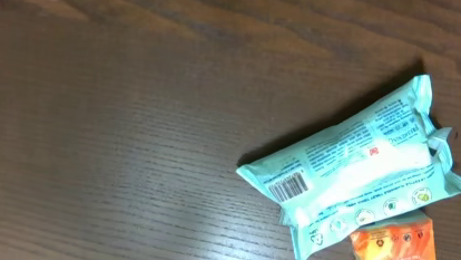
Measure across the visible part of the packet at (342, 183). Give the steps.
Actual size ~ 12.2 cm
Endpoints: (281, 215), (449, 129)
Size in pixels = sqrt((449 - 281)**2 + (215 - 129)**2) = 189 px
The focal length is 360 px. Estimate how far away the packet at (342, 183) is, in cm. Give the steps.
Depth = focal length * actual size / size in pixels = 360 * 12.2 / 189 = 23.2 cm
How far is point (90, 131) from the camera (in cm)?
25.6
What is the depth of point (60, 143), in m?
0.26
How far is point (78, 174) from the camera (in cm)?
26.6
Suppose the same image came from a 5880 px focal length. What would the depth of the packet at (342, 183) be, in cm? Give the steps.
Depth = focal length * actual size / size in pixels = 5880 * 12.2 / 189 = 379.6 cm
